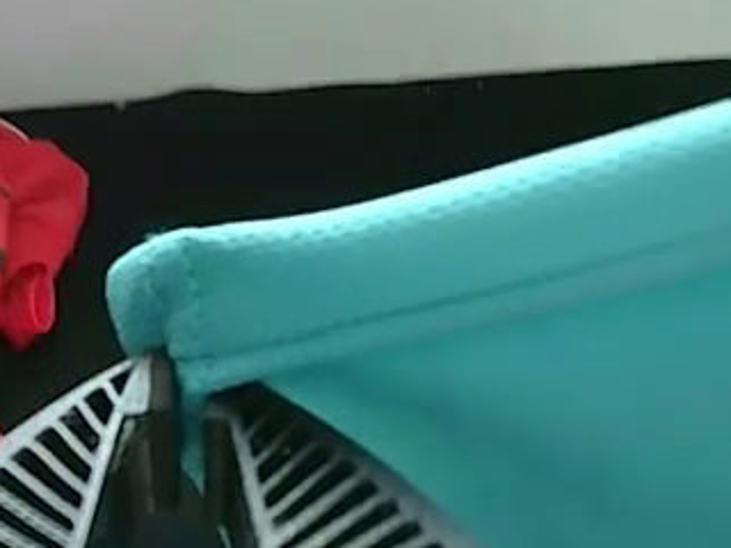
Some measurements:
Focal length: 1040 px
[request] How far away from the viewer does point (35, 345) sit, in inches?
[reply] Approximately 20.3 in
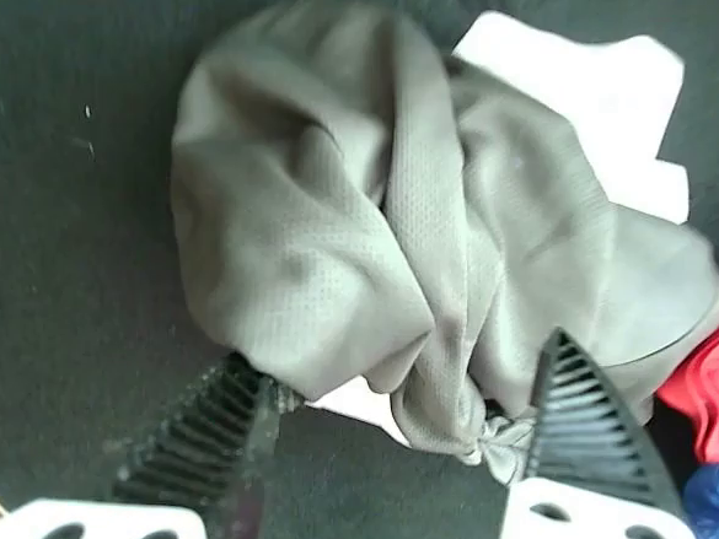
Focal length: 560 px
[request] How far away from the viewer does point (106, 170) sit, in inches?
[reply] Approximately 8.7 in
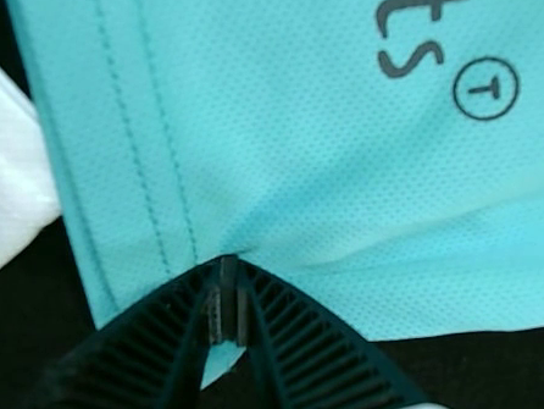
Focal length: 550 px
[request] How far away from the viewer does the teal shirt @ (303, 138) sit, in inches?
[reply] Approximately 4.7 in
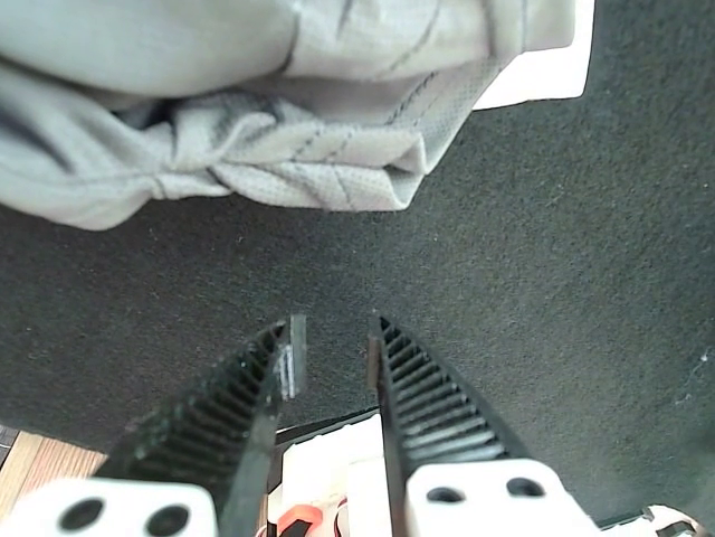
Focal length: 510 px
[request] How far away from the viewer does the white shirt @ (537, 74) sit, in inches?
[reply] Approximately 6.3 in
